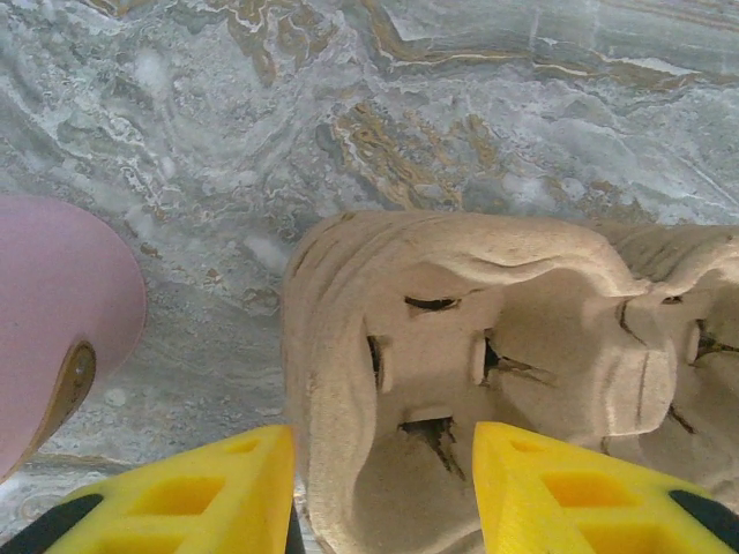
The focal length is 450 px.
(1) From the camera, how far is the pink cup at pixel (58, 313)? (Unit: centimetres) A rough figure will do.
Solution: The depth is 15 cm.
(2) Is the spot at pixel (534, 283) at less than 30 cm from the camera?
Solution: Yes.
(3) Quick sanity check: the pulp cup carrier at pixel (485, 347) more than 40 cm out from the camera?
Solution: No.
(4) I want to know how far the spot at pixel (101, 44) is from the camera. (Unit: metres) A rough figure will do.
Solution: 0.22 m from the camera.
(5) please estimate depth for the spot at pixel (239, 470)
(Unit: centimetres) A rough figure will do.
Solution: Depth: 7 cm.
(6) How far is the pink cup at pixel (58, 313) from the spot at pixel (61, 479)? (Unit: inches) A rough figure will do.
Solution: Roughly 6 in in a straight line.
